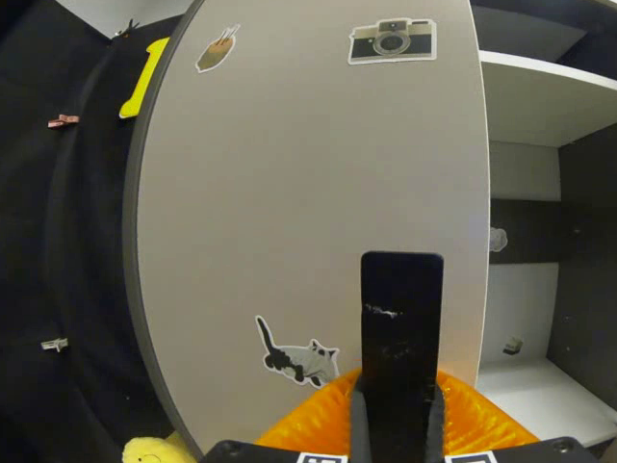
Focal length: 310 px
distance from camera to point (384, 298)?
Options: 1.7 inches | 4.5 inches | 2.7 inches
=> 4.5 inches
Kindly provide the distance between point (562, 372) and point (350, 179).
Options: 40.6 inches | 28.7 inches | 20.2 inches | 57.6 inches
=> 20.2 inches
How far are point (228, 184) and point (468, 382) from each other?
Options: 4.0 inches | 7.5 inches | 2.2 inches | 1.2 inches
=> 7.5 inches
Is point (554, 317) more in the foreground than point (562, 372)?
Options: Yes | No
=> No
